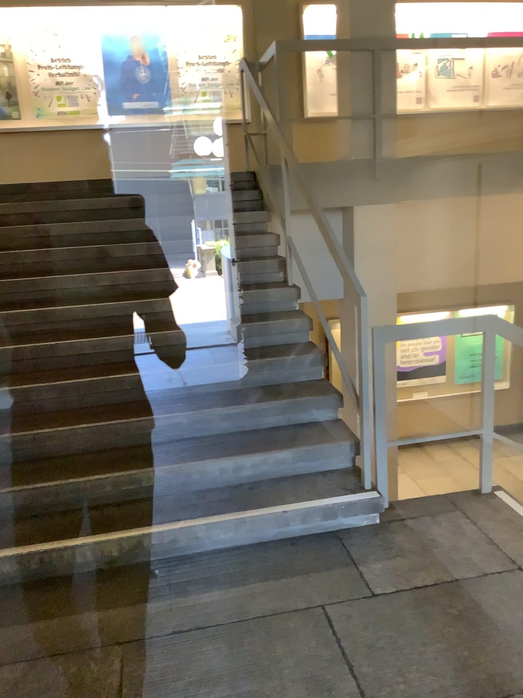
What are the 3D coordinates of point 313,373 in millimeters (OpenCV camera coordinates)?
(316, 192, 3447)

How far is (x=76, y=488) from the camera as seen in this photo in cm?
269

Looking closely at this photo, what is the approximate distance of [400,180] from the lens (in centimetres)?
492

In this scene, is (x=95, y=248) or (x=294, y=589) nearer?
(x=95, y=248)

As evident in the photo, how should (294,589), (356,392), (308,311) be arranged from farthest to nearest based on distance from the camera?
(308,311), (356,392), (294,589)

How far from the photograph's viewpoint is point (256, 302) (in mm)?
3895

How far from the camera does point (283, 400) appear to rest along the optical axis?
3.27 metres

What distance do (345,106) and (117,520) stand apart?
3651 mm

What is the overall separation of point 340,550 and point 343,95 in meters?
3.60

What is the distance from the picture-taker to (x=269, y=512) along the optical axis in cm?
270

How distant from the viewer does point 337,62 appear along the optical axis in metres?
4.59

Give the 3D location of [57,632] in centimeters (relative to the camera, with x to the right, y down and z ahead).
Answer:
(-77, 111, 220)

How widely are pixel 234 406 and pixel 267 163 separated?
2.15 m

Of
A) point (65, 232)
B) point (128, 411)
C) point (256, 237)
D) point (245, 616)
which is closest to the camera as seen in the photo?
point (65, 232)

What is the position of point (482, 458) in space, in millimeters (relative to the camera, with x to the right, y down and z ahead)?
(1154, 607, 3004)

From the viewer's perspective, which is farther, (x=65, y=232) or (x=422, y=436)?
(x=422, y=436)

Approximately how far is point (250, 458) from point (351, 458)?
1.75 feet

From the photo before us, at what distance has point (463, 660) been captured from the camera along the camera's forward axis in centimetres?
197

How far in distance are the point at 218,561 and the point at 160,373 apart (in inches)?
46.7

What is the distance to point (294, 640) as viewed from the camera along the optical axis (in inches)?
82.6

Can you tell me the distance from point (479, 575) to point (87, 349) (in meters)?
1.91

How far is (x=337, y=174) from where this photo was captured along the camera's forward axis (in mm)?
4734

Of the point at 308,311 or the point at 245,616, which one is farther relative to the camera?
the point at 308,311
